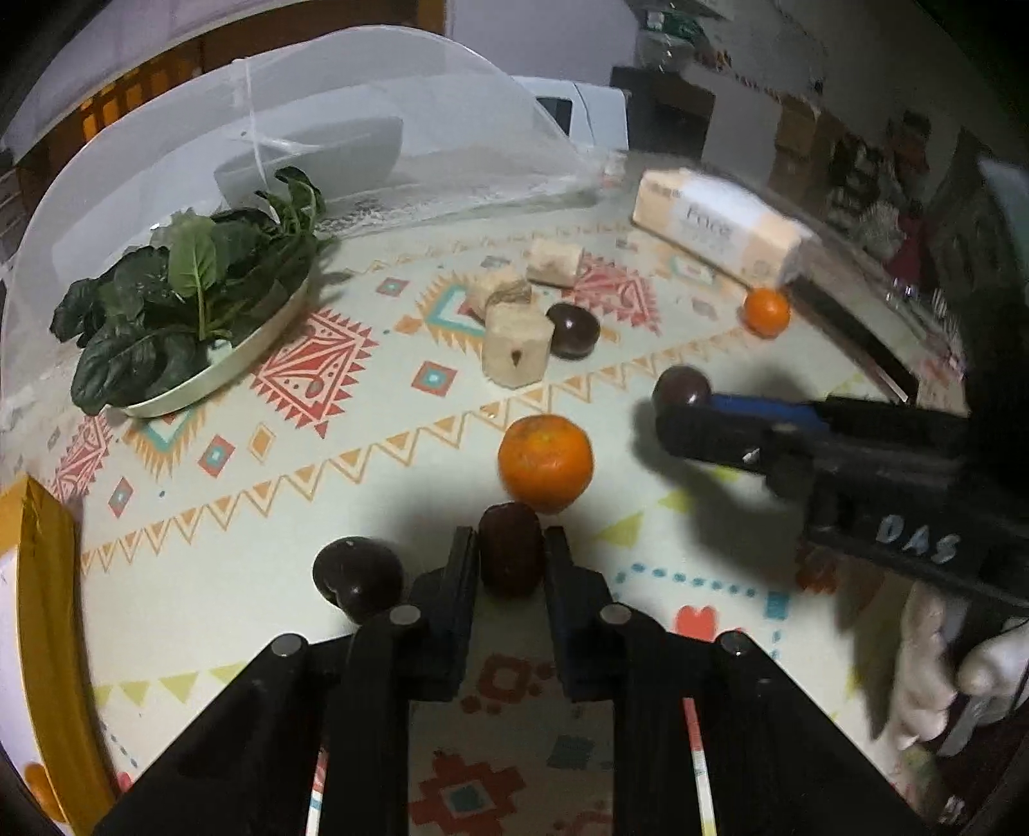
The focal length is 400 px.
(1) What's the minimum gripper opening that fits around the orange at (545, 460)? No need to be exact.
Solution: 32mm
